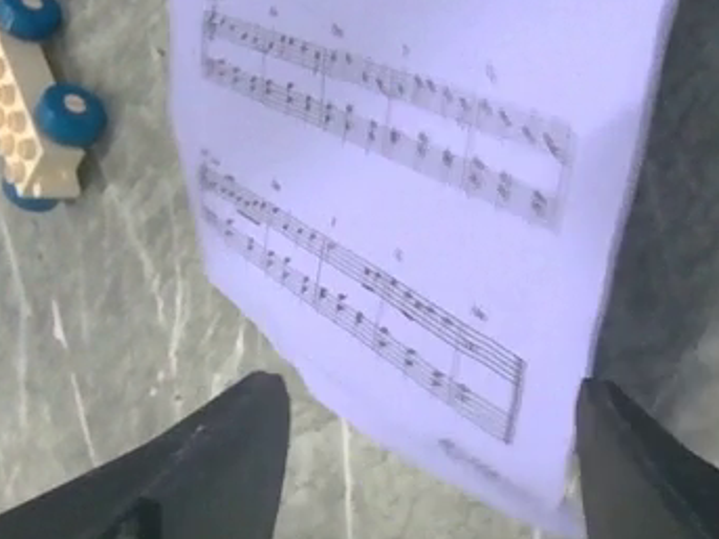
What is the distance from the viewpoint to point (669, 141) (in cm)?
21.7

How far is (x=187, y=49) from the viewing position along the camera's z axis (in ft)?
1.031

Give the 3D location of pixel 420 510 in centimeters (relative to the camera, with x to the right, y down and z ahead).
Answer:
(2.0, 7.7, 28.9)

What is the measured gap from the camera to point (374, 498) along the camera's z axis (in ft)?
1.000

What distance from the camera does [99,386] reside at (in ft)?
1.450

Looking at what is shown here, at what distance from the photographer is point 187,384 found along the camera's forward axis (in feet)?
1.265

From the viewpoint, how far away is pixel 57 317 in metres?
0.470

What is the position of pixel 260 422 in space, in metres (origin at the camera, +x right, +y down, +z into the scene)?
(-0.014, 0.022, 0.133)

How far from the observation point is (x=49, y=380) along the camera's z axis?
0.482 m

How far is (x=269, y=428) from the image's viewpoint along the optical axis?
0.451 ft

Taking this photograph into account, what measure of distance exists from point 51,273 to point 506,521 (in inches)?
11.62

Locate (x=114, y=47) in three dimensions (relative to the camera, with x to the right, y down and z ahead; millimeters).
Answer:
(-106, -97, 414)

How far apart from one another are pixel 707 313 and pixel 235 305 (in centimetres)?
16.9

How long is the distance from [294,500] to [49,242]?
212mm

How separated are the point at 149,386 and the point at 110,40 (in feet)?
0.502

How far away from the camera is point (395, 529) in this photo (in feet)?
0.976
